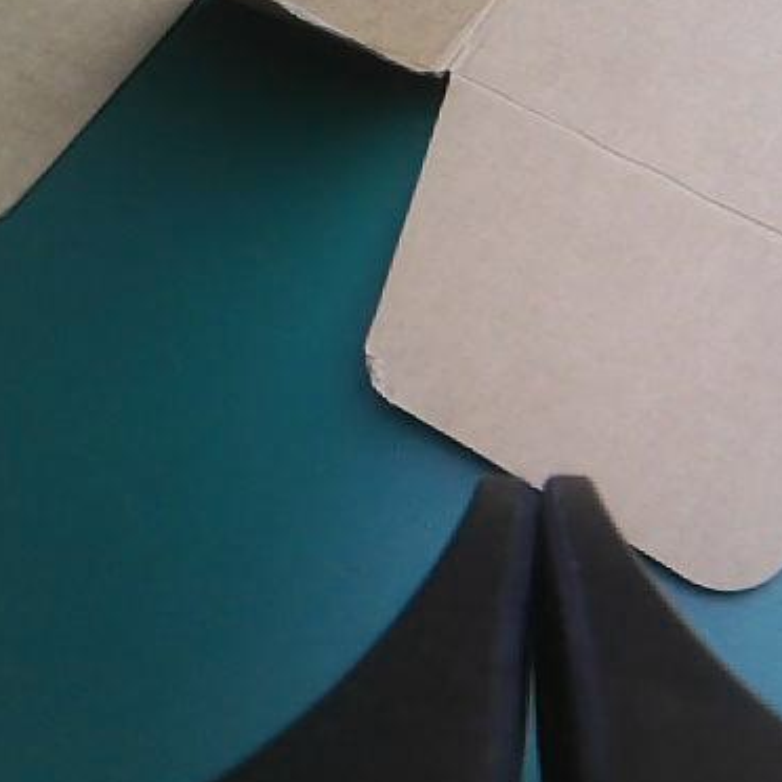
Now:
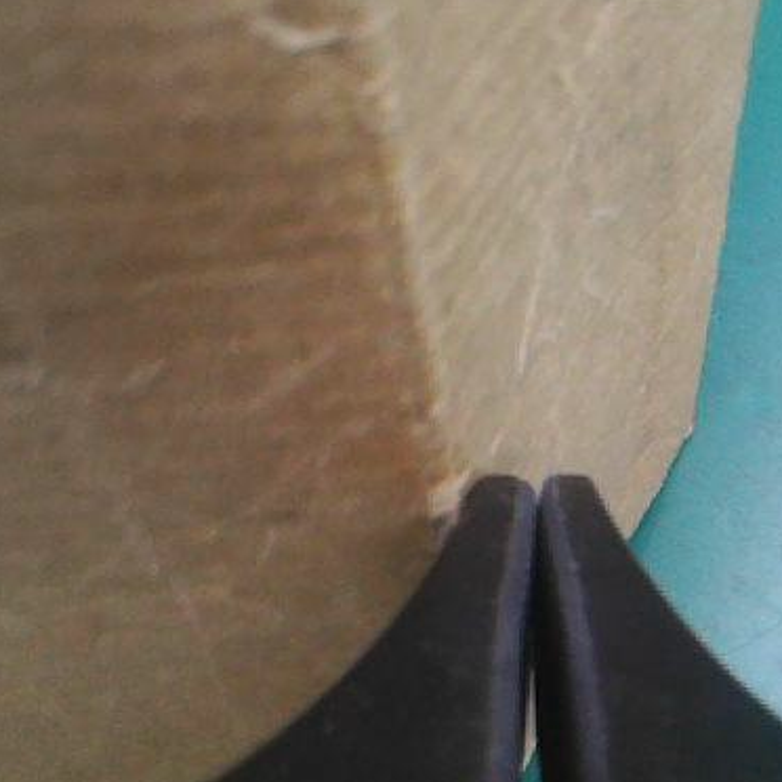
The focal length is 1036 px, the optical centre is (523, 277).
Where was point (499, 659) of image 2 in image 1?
on the gripper
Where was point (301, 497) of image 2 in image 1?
out of view
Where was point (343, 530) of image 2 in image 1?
out of view
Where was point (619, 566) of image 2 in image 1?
on the gripper
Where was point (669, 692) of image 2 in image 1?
on the gripper
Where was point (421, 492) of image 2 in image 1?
out of view
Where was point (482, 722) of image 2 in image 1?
on the gripper
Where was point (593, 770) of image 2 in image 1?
on the gripper
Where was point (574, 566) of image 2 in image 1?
on the gripper
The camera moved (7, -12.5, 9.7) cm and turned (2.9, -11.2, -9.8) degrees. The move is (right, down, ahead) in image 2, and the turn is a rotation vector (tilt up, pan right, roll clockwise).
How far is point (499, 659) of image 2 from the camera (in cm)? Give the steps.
In image 1: it moves with the camera, so can't triangulate
Estimated depth ≈ 8.1 cm
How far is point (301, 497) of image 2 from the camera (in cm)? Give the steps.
In image 1: out of view, so can't triangulate
Estimated depth ≈ 10.6 cm
